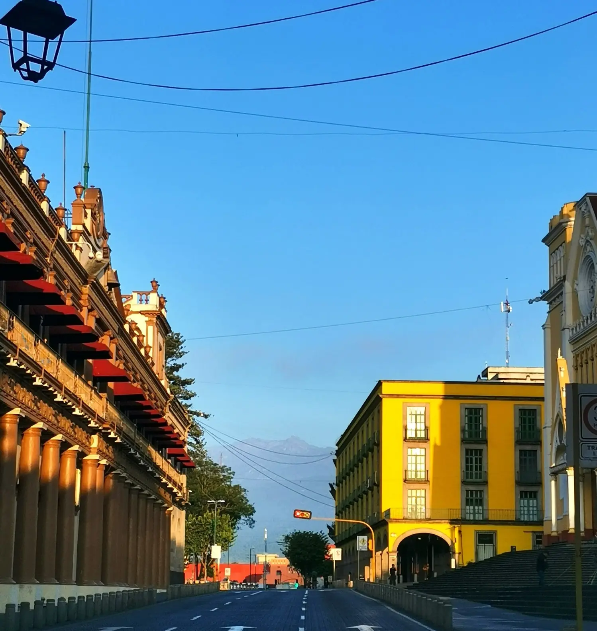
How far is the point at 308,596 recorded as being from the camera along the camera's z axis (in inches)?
2394

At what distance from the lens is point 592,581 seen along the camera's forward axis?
40.4m

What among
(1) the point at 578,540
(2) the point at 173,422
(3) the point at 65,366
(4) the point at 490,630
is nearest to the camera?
(1) the point at 578,540

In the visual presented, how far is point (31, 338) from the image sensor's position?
102 ft

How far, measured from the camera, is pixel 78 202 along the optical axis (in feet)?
152

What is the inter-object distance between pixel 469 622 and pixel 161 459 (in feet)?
110

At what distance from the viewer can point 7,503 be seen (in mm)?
29688

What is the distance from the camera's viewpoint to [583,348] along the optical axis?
63.0 meters

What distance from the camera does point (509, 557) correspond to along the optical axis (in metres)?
63.3

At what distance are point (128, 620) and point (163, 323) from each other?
1654 inches

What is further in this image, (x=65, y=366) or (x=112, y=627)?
(x=65, y=366)

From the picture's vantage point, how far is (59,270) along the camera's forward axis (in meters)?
38.7

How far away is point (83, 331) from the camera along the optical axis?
3706 centimetres

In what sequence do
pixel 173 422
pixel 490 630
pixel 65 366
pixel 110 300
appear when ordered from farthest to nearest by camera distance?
pixel 173 422 > pixel 110 300 > pixel 65 366 > pixel 490 630

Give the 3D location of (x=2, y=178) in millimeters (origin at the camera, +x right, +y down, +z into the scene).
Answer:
(-8299, -3850, 30922)

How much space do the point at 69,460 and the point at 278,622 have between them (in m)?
10.5

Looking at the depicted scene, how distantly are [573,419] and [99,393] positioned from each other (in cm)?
3083

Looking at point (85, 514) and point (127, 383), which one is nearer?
point (85, 514)

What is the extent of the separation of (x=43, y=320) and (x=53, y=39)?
23.6 meters

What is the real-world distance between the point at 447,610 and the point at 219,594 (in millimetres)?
42111

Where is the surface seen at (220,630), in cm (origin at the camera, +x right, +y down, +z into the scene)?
(-193, 777, 2719)

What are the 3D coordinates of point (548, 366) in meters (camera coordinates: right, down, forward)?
(15.84, 3.26, 69.88)

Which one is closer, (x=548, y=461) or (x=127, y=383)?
(x=127, y=383)
